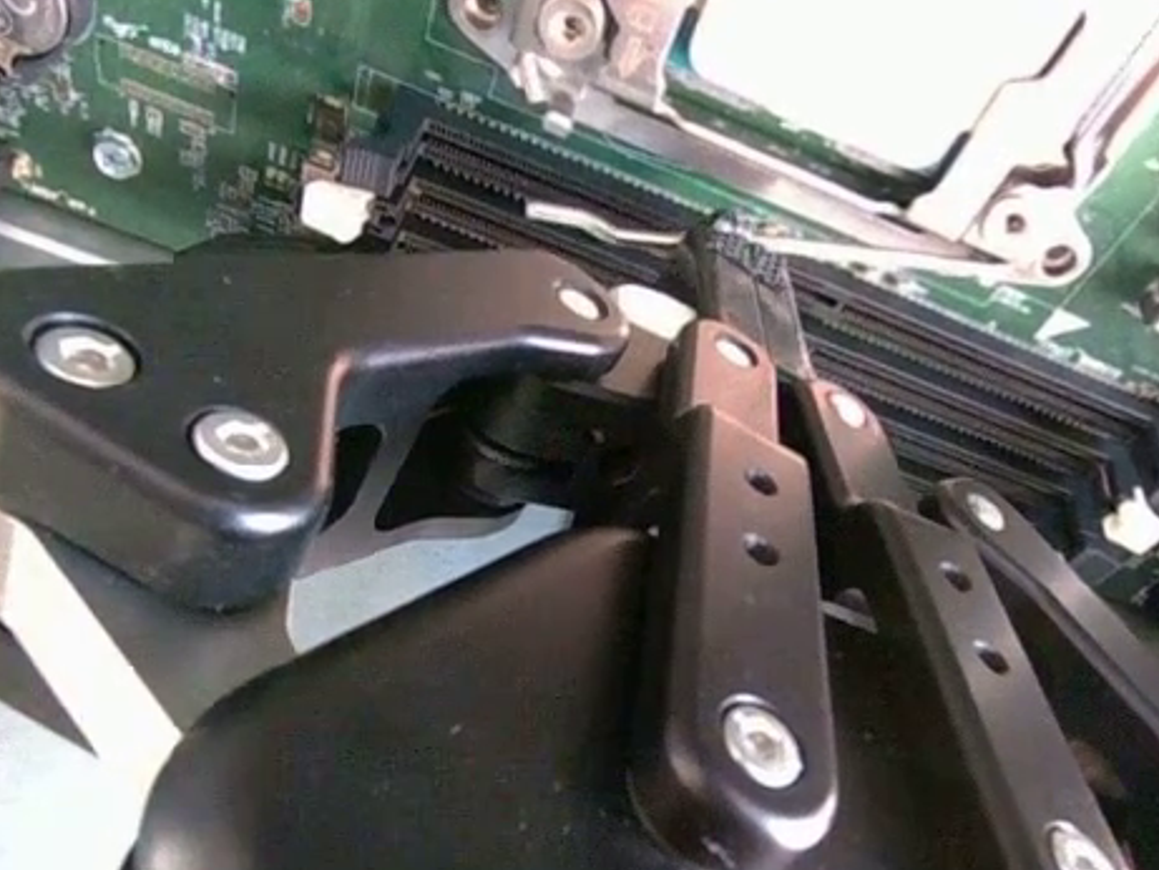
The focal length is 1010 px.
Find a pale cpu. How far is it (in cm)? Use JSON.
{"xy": [868, 59], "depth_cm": 12.8}
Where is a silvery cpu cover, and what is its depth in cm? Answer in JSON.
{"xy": [994, 187], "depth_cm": 14.1}
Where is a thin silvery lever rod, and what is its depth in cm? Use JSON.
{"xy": [594, 222], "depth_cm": 15.7}
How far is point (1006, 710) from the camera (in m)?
0.078
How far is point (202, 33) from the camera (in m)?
0.147
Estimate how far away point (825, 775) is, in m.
0.064
